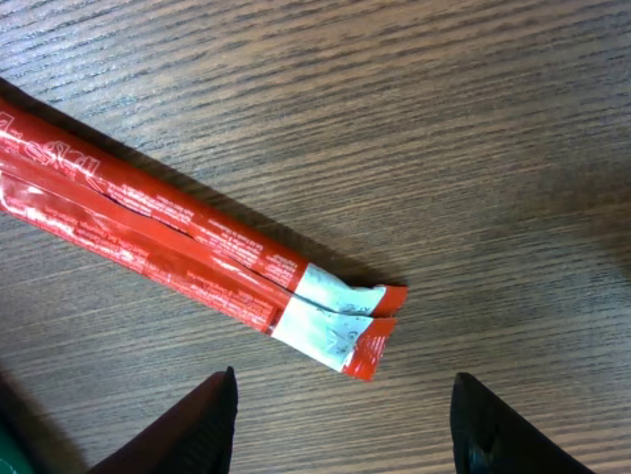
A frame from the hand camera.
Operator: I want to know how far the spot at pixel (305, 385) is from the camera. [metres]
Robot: 0.144 m
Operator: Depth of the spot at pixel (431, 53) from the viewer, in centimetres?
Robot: 10.3 cm
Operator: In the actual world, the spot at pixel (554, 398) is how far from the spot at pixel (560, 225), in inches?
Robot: 2.4 in
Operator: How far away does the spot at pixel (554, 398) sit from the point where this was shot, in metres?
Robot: 0.134 m
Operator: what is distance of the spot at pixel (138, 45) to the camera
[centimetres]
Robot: 11.2 cm
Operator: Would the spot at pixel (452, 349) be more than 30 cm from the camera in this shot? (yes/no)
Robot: No
